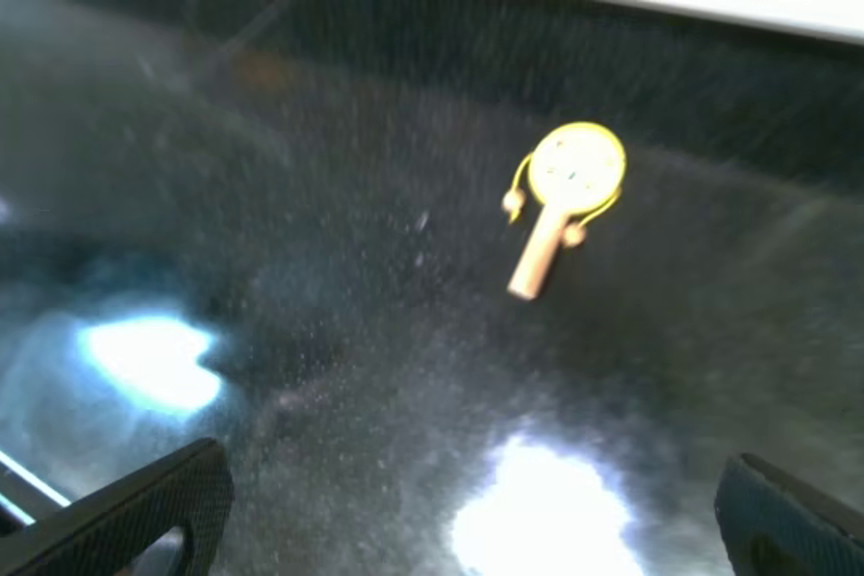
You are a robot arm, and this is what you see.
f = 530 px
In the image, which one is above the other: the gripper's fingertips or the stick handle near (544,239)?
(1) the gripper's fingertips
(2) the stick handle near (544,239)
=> (2) the stick handle near (544,239)
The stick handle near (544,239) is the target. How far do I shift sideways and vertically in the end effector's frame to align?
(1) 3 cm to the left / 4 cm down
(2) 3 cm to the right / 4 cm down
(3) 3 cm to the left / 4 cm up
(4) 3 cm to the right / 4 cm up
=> (2) 3 cm to the right / 4 cm down
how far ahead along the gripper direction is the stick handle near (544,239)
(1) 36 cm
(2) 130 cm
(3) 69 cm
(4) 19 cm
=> (4) 19 cm
